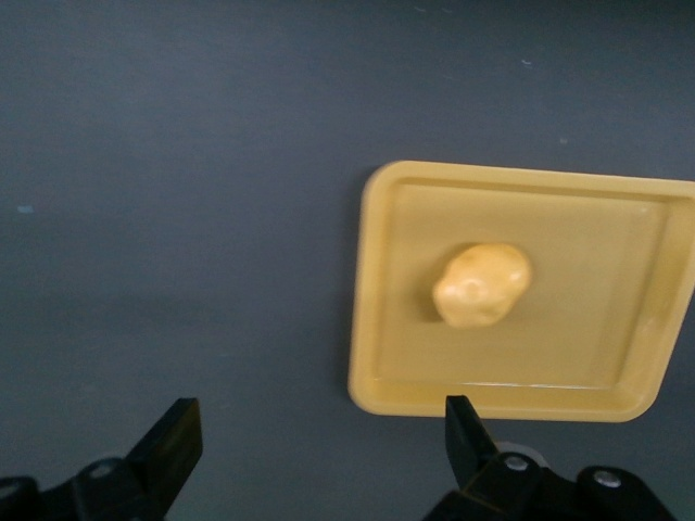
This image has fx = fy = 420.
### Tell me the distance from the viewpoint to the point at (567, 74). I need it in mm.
375 mm.

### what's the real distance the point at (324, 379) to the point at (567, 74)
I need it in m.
0.384 m.

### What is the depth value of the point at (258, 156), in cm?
39.3 cm.

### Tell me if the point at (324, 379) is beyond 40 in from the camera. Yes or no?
No.

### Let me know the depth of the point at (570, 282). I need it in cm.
43.4 cm.

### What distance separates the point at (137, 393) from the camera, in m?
0.467 m.

